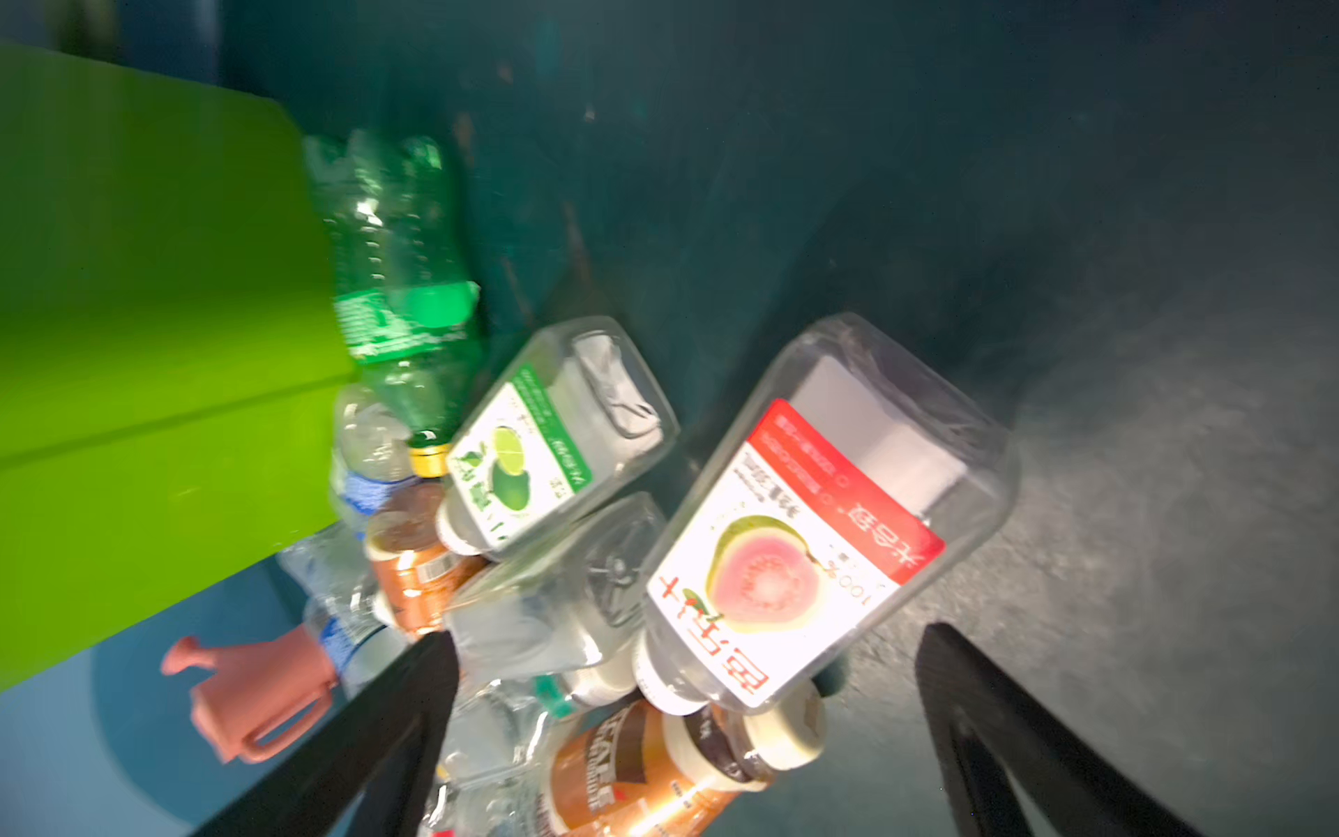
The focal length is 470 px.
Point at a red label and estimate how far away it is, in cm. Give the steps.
Position in the image: (886, 533)
Edges: (821, 518), (862, 472)
Size in the image = sqrt((862 - 821)^2 + (518 - 472)^2) = 62 px
Real size ≈ 1.5 cm
Distance = focal length * real size / size in the image = 470 * 1.5 / 62 = 11.4 cm
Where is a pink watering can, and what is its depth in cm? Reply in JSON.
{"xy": [276, 678], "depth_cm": 58.9}
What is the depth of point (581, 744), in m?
0.232
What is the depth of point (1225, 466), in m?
0.111
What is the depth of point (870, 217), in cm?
14.1
